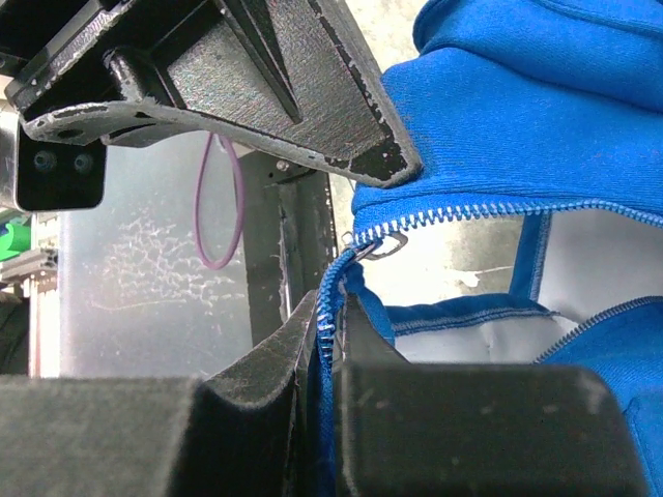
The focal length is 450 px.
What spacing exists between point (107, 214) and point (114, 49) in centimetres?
60.4

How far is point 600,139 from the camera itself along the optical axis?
143 millimetres

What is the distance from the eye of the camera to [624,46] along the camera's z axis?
143 mm

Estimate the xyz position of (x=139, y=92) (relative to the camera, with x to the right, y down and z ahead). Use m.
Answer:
(-0.055, -0.045, 0.131)

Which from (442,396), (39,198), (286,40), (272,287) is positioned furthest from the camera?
(272,287)

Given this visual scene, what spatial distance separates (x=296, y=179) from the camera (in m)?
0.501

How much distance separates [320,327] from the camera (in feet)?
0.351

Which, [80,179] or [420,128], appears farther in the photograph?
[80,179]

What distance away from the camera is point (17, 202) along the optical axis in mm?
178

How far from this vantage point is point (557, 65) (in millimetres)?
144

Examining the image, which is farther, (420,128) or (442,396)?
(420,128)

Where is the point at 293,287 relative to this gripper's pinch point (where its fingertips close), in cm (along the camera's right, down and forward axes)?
(-4.1, 2.4, 33.5)

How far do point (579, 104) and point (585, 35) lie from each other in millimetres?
22

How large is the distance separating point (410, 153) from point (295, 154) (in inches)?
1.27

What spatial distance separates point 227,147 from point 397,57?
0.229 meters

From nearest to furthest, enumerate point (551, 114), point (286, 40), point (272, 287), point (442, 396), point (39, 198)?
point (442, 396) → point (286, 40) → point (551, 114) → point (39, 198) → point (272, 287)

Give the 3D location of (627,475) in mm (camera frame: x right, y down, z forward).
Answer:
(20, 15, 29)

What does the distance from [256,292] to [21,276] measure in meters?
0.487

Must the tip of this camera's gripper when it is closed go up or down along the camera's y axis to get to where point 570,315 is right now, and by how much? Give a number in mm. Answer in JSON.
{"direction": "down", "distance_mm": 35}

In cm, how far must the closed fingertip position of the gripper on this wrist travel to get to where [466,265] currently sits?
27.2

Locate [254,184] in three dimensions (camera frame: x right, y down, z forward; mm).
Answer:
(-90, -74, 530)

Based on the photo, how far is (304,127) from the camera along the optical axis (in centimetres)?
12.4

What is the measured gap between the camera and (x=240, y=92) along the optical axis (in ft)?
0.423

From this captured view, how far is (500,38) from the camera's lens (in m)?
0.144

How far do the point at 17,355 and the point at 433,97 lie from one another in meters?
0.948

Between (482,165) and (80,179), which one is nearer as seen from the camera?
(482,165)

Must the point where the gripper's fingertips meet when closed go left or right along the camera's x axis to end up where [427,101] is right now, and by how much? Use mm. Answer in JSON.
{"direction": "right", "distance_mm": 28}
